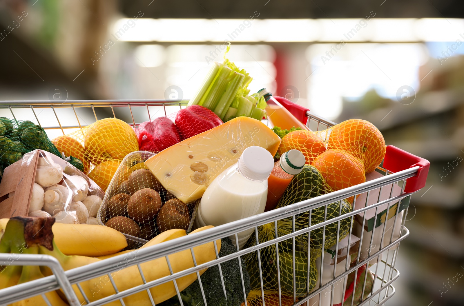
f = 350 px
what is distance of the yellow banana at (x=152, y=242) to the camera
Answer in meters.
Roughly 0.417 m
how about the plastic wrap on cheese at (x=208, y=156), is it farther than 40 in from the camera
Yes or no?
No
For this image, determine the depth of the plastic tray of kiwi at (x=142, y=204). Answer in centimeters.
Roughly 49.5 cm
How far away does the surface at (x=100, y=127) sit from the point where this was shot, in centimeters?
Roughly 64.0 cm
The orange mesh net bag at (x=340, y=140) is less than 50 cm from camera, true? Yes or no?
No
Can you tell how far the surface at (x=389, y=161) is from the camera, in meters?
Roughly 0.635 m
